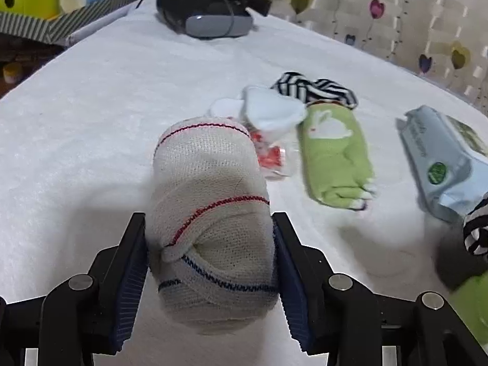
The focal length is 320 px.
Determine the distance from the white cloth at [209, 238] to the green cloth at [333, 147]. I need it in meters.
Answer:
Around 0.202m
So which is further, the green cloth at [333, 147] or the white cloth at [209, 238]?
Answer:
The green cloth
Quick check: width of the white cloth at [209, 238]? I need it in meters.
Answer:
Around 0.041m
